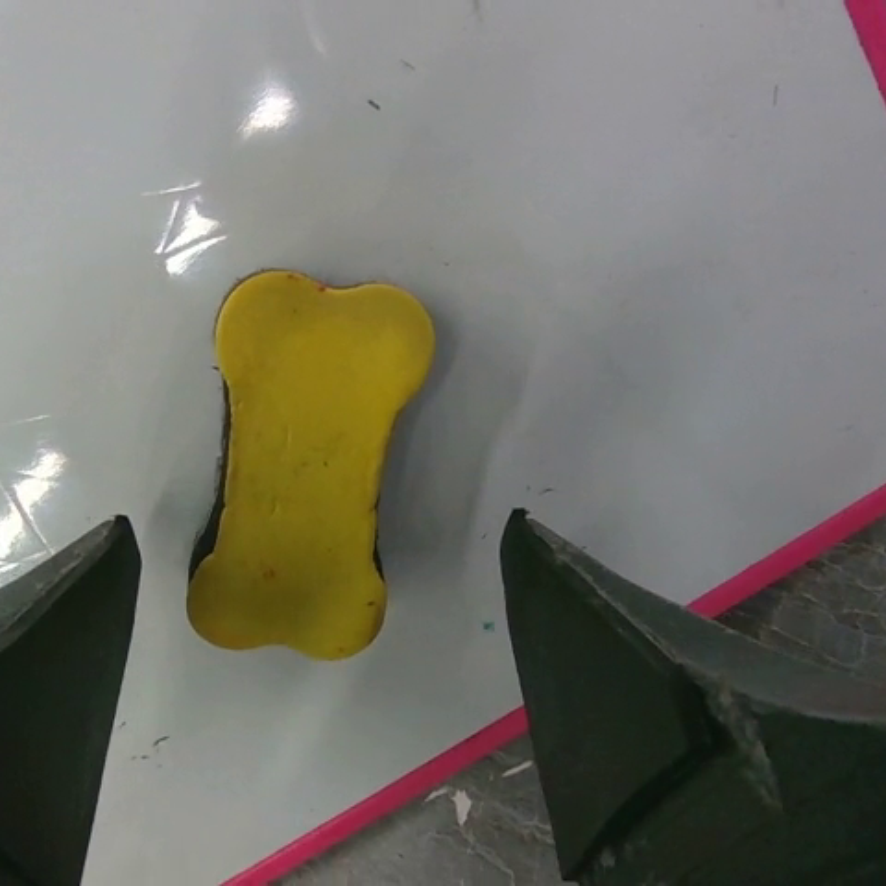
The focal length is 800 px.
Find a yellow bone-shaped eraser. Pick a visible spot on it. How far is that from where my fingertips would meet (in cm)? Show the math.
Where the fingertips would meet: pixel (319, 536), depth ≈ 15.0 cm
Yellow bone-shaped eraser: pixel (311, 464), depth ≈ 14.4 cm
Forward = object depth - fingertip depth = 14.4 - 15.0 = -0.6 cm
Right of the fingertips ≈ -0.1 cm
Down from the fingertips ≈ -1.3 cm
Distance = √(forward² + right² + down²) = √((-0.6)² + (-0.1)² + (-1.3)²) = 1.4 cm
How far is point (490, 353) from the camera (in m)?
0.157
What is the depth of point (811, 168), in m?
0.149
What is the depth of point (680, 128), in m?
0.145
